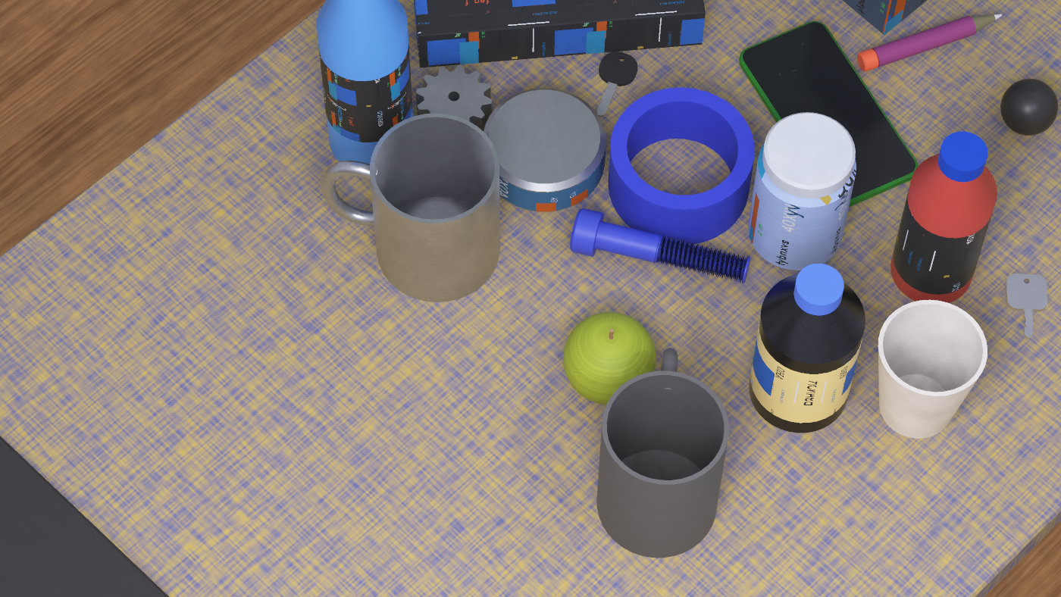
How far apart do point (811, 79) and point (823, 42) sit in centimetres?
3.4

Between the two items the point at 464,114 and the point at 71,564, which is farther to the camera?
the point at 464,114

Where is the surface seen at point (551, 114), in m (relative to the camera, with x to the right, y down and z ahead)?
(0.014, -0.128, 1.855)

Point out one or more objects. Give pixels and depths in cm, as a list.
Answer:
- jar [802, 191]: 174.6 cm

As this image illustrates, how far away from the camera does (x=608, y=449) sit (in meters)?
1.646

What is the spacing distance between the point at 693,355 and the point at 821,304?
162 millimetres

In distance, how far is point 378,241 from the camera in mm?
1802

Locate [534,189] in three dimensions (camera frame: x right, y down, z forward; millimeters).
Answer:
(3, -74, 1829)

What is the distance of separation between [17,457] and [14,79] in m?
1.262

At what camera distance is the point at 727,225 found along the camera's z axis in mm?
1845

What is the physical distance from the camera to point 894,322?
173.1cm

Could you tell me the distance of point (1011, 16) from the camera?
76.42 inches

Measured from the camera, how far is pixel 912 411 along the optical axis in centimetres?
173.1

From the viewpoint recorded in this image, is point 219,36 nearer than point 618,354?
No

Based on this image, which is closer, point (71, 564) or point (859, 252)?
point (71, 564)

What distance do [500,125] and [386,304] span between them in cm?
14.9

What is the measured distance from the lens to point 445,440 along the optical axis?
1771mm

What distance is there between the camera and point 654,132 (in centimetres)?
187.4
